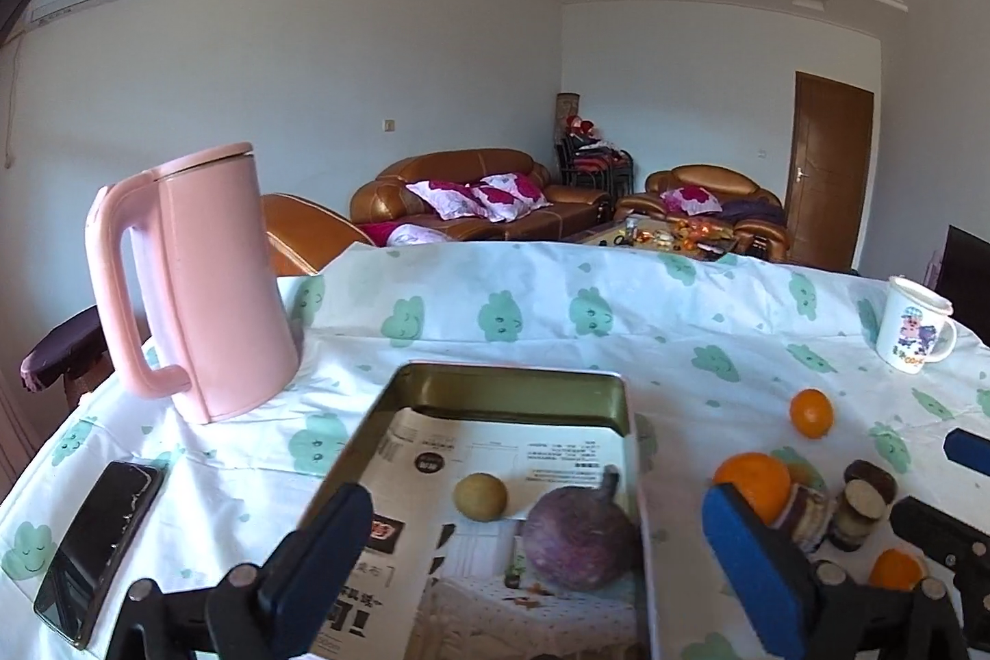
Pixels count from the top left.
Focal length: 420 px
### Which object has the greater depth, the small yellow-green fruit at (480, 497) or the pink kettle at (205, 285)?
The pink kettle is the more distant one.

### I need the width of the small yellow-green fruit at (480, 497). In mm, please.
Around 28mm, I'd say.

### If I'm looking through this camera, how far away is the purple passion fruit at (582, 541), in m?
Somewhere near 0.16m.

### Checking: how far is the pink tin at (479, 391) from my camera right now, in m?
0.28m.

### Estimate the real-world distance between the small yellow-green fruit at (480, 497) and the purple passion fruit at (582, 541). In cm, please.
Looks like 6cm.

